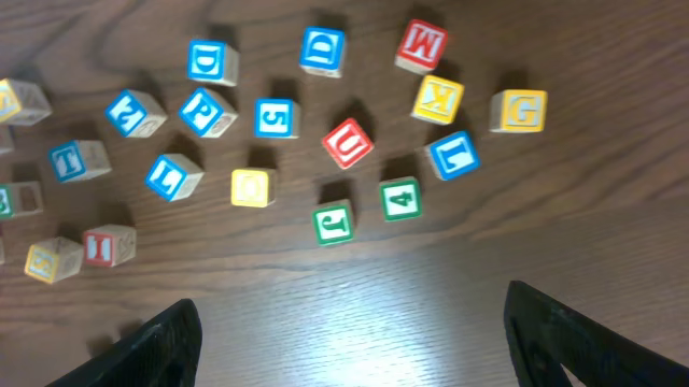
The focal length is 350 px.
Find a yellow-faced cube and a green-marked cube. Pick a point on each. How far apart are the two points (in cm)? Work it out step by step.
Yellow-faced cube: at (441, 91), depth ~ 26.5 cm
Green-marked cube: at (401, 192), depth ~ 27.8 cm
Gap in the image plane ~ 8.2 cm
Depth gap = 27.8 - 26.5 = 1.3 cm
Straight-line distance = sqrt(gap in the image plane**2 + depth gap**2) = sqrt(8.2**2 + 1.3**2) = 8.3 cm
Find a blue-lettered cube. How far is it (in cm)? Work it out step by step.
Location: (324, 44)
Edge pixels: (319, 74), (327, 28)
Apparent size = sqrt((327 - 319)**2 + (74 - 28)**2) = 47 px
Actual size ~ 3.4 cm
Depth = focal length * actual size / apparent size = 350 * 3.4 / 47 = 25.3 cm
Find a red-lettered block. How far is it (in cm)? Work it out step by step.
Location: (348, 144)
Edge pixels: (332, 155), (363, 131)
Apparent size = sqrt((363 - 332)**2 + (155 - 131)**2) = 39 px
Actual size ~ 3.2 cm
Depth = focal length * actual size / apparent size = 350 * 3.2 / 39 = 28.7 cm
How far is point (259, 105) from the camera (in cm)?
28.2
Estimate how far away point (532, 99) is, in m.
0.259
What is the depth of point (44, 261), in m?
0.322
